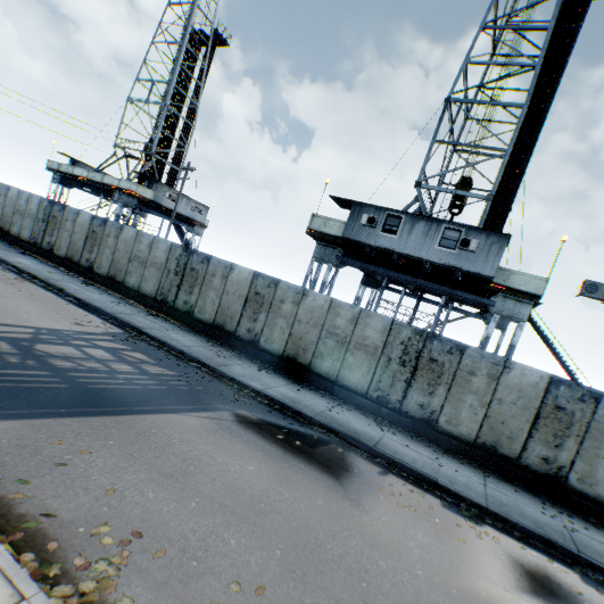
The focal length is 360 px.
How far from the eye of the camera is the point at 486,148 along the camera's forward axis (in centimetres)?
1894

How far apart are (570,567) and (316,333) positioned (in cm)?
932

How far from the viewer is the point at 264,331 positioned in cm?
1478

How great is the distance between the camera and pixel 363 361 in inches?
508

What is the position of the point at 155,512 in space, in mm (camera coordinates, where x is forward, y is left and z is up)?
(4966, 2046, -2958)

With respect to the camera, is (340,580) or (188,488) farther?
(188,488)

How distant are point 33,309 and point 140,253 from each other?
6.68 m

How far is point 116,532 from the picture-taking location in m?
4.41

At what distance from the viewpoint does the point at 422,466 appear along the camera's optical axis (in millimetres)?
9356

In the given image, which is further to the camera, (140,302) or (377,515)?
(140,302)

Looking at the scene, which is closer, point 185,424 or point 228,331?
point 185,424

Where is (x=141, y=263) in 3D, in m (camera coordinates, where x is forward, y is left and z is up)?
(18.14, 7.86, 1.83)

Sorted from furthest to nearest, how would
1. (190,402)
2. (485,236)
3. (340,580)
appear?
(485,236) > (190,402) > (340,580)

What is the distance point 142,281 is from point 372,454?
45.3ft

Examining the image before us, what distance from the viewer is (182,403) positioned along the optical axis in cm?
883

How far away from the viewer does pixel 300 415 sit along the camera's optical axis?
1046 cm

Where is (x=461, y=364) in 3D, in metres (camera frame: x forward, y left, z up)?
(11.54, -5.14, -2.05)

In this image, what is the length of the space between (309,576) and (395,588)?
1.33m

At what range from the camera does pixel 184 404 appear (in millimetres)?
8802

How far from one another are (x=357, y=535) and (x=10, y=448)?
5.55 m

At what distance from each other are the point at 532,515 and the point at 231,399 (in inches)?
323

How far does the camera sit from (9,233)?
2335 centimetres

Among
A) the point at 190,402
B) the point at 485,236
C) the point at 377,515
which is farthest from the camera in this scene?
the point at 485,236
